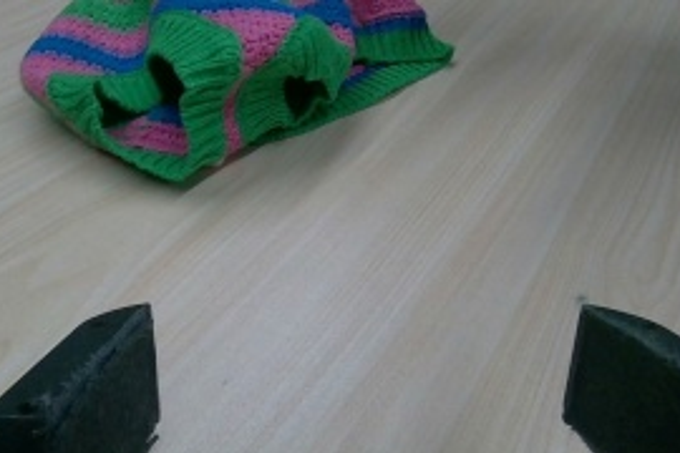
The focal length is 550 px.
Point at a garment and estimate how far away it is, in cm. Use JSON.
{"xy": [275, 69], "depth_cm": 21.6}
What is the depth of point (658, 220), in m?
0.225
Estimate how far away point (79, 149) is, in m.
0.239
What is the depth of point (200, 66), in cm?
19.6
